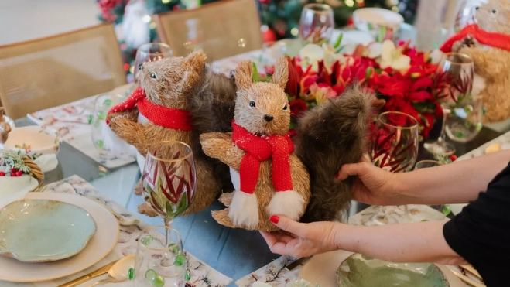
Compared with the red patterned wine glass @ (169, 179), the drinking glass @ (456, 101) is farther from the lens by 0.50 m.
The straight-line distance between the point at (123, 172) and the squirrel figurine @ (285, 158) is 0.41 m.
From the viewpoint of this photo, the red scarf @ (155, 111) is 1.39 m away.
The squirrel figurine @ (285, 158) lies at roughly 1.31 m from the camera.
The z-distance from the camera to the stemmed wine glass @ (394, 149) is 1.49 m.
Measured in 3D, the distance from the point at (432, 178) to the red scarf @ (155, 111) is 0.50 m.
From the drinking glass @ (456, 101) to the red patterned wine glass @ (169, 179) it is 0.77 m.
Of the point at (123, 172) and the point at (245, 100), nearest the camera position is the point at (245, 100).
